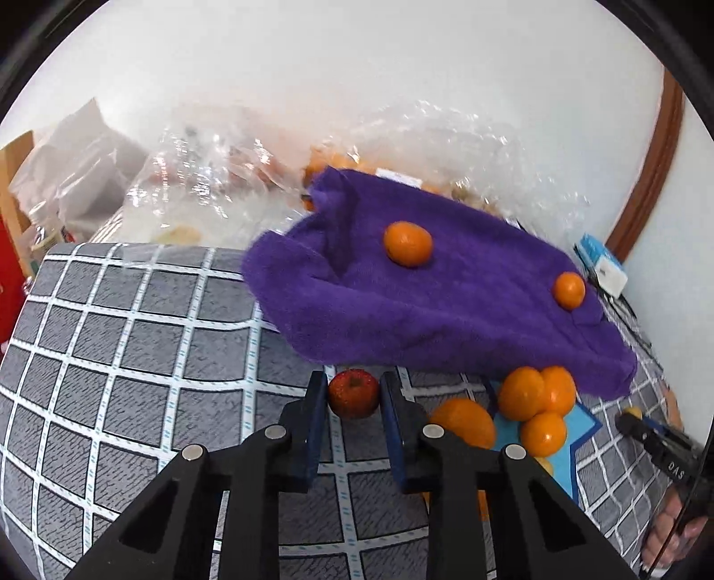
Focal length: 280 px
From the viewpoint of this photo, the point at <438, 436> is 74 millimetres away.
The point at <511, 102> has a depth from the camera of 299 millimetres.
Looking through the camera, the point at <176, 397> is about 112 millimetres away.
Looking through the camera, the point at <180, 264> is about 161 millimetres away.
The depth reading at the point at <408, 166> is 329 millimetres.
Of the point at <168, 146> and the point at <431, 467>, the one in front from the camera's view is the point at <431, 467>.
